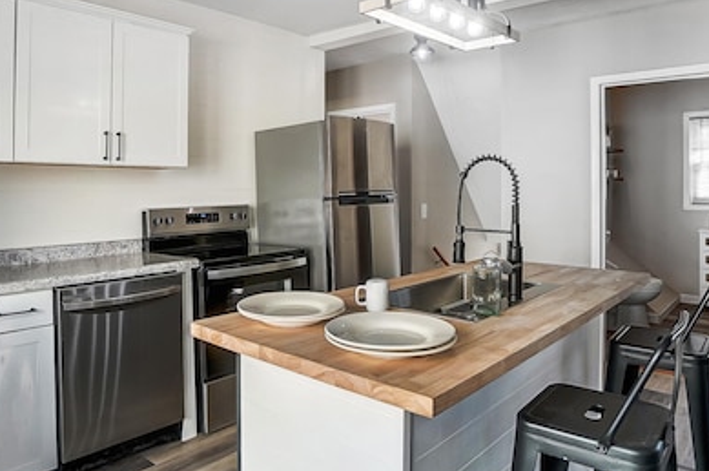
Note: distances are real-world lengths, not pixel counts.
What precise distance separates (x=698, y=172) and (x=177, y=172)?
16.8 feet

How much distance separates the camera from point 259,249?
3.63m

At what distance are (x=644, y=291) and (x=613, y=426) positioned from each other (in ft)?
6.81

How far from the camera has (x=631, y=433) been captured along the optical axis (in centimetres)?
144

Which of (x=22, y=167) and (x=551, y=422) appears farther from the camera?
(x=22, y=167)

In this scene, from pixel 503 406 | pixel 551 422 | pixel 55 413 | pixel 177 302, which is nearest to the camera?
pixel 551 422

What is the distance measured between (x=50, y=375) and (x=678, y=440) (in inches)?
124

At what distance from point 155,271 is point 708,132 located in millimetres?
5465

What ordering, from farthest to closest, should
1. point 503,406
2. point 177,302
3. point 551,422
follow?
point 177,302 → point 503,406 → point 551,422

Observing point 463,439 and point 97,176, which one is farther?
point 97,176

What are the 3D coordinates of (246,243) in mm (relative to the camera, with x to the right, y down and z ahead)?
(-792, 54, 3850)

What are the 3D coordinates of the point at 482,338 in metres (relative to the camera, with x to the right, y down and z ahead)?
(0.35, 0.28, 1.51)

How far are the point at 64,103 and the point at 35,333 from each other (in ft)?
3.76

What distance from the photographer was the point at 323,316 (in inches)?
62.4

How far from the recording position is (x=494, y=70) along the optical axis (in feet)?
15.0

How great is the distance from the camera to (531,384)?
6.36 feet

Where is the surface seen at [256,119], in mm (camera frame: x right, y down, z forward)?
(-760, -889, 3994)

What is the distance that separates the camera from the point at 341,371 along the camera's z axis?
1198 millimetres

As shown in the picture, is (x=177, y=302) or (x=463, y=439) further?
(x=177, y=302)

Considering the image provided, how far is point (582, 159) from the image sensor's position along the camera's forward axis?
4.05 metres

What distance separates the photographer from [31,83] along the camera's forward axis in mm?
2472

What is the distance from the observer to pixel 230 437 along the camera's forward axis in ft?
9.86

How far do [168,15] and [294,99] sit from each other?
4.01 ft
